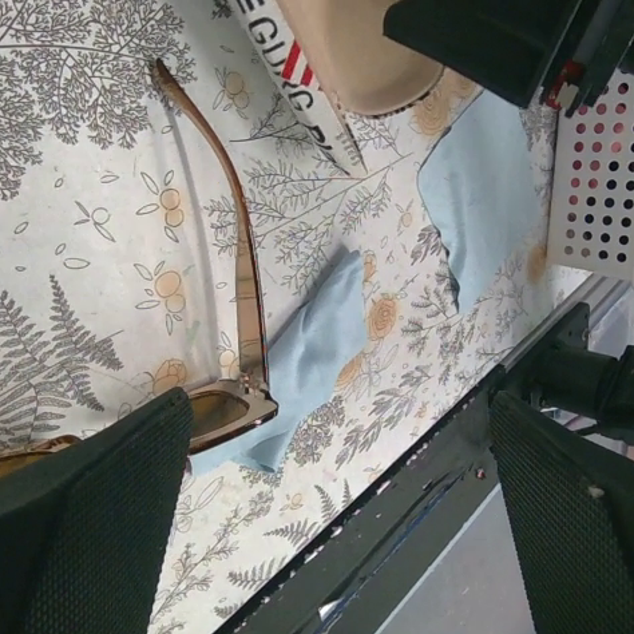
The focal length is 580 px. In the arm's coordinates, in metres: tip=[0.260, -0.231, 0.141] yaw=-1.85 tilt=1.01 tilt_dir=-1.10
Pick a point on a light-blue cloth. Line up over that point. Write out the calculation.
Light-blue cloth: at (321, 340)
Where the gripper would land: (100, 318)
Error right in the image ≈ 0.115 m
Error up in the image ≈ -0.031 m
Image right, in the arm's axes = (cos(yaw), sin(yaw)) = (cos(-1.85), sin(-1.85)) = (-0.276, -0.961)
Image up, in the arm's axes = (-sin(yaw), cos(yaw)) = (0.961, -0.276)
Move = error right · image right + error up · image up = 0.115 · (-0.276, -0.961) + (-0.031) · (0.961, -0.276) = (-0.062, -0.102) m
Goal = tip + move = (0.260, -0.231) + (-0.062, -0.102) = (0.198, -0.333) m
Distance to move = √((-0.062)² + (-0.102)²) = 0.119 m
Already lined up (within 0.02 m)? 0.119 ≥ 0.02, so no
